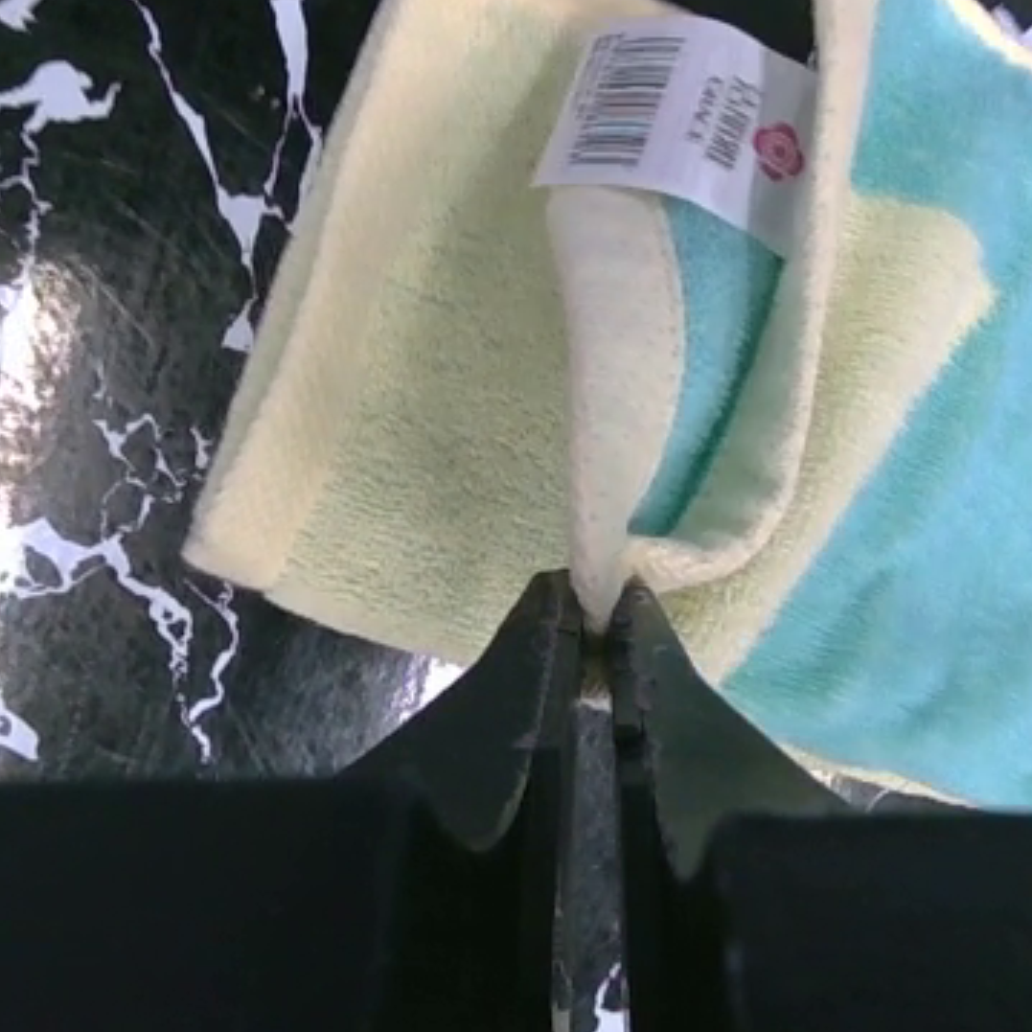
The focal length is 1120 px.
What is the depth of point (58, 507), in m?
0.191
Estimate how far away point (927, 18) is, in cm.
18.5
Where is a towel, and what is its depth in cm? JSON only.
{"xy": [970, 475], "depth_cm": 20.5}
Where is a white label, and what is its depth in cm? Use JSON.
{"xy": [682, 107], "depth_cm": 16.6}
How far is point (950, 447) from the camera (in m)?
0.201
